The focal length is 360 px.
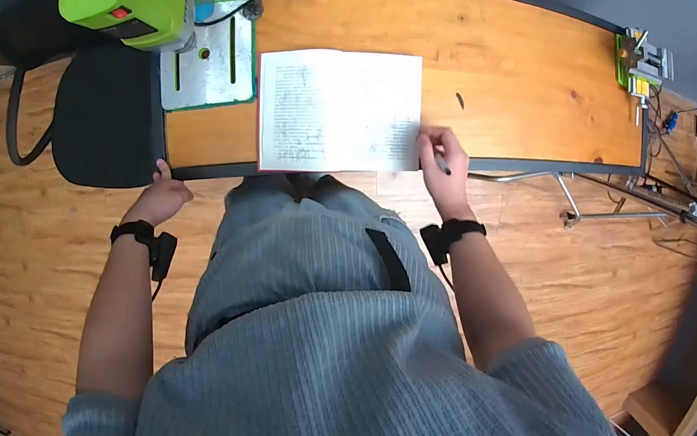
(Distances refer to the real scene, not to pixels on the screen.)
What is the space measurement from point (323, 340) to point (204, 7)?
1.876 feet

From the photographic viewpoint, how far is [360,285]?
37.0 cm

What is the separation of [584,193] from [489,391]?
6.196 feet

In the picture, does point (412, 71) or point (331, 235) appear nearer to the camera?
point (331, 235)

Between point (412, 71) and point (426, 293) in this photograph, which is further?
point (412, 71)

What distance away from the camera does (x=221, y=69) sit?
0.551 meters

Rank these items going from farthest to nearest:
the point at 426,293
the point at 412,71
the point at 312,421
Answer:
the point at 412,71
the point at 426,293
the point at 312,421

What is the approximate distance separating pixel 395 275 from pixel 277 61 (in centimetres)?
41.8

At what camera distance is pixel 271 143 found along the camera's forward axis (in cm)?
61.5

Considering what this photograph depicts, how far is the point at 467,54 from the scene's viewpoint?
62.6cm

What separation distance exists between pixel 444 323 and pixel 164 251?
0.396 metres

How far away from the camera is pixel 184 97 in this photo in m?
0.556

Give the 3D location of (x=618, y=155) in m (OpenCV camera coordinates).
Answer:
(0.709, -0.171, 0.734)

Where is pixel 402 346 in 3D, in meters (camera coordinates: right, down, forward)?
(0.044, 0.105, 0.279)

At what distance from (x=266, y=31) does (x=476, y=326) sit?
60.1 centimetres

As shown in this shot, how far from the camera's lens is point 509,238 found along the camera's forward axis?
1677 mm

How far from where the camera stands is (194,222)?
1.438m

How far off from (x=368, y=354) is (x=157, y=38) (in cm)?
37.3

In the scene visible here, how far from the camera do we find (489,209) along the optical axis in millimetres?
1591

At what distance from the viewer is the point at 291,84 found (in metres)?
0.578

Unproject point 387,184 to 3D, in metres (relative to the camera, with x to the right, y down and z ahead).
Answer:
(0.174, -0.150, 1.586)

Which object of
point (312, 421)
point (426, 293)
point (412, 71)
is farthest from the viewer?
point (412, 71)
